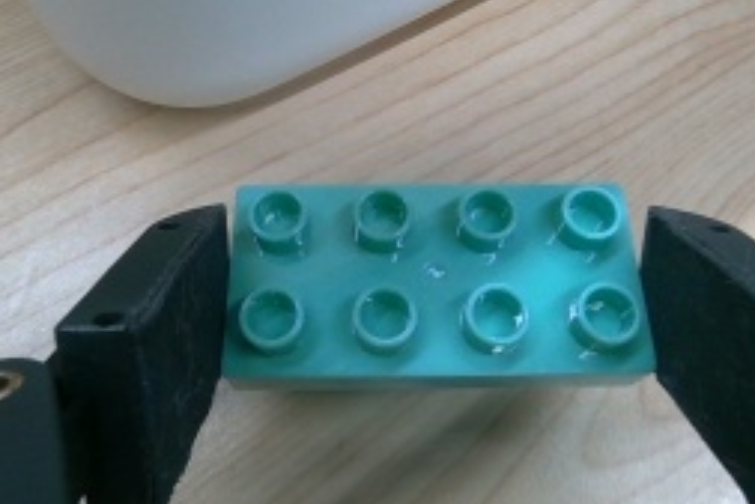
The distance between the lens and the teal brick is 9.2 centimeters.
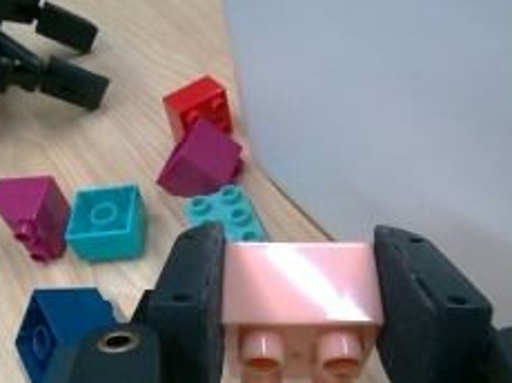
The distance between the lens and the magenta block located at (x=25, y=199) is 23.5 centimeters.
